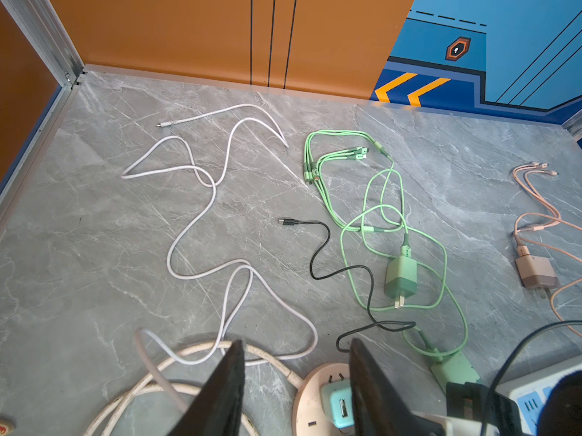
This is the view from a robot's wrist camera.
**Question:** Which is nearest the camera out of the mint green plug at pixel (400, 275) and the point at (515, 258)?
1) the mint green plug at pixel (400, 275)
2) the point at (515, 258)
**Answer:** 1

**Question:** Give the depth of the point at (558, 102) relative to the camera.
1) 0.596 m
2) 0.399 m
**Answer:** 1

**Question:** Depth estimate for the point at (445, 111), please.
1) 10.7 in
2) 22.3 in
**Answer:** 2

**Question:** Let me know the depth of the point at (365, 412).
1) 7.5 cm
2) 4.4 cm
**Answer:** 1

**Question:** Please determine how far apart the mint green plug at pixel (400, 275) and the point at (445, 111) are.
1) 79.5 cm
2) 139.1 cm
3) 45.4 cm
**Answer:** 3

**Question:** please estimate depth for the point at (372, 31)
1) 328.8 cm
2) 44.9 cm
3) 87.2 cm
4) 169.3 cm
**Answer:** 2

